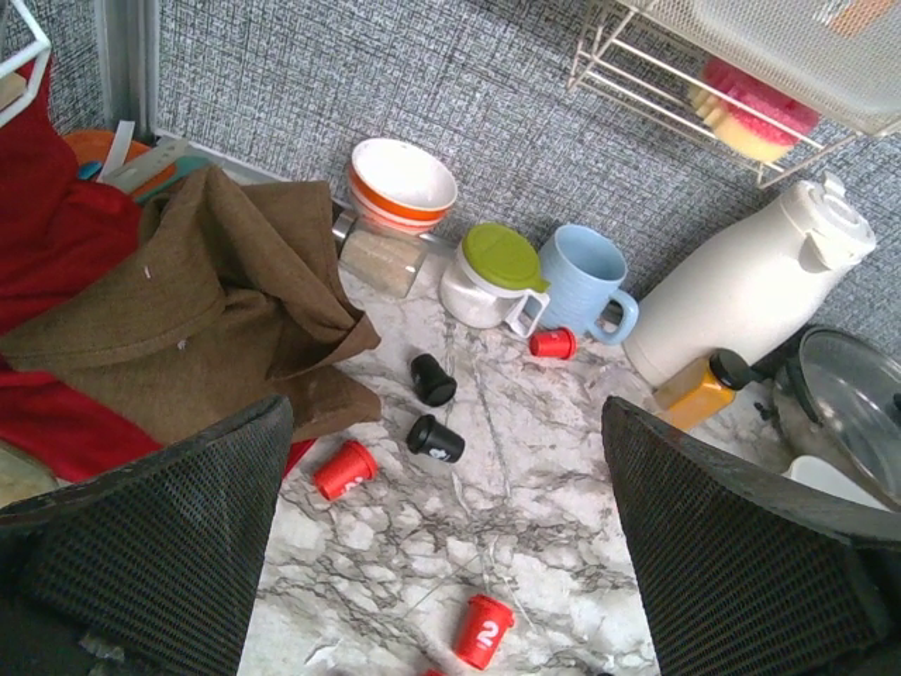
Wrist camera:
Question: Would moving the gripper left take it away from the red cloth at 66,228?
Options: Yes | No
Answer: No

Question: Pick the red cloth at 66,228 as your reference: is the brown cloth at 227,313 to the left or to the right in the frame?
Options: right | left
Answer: right

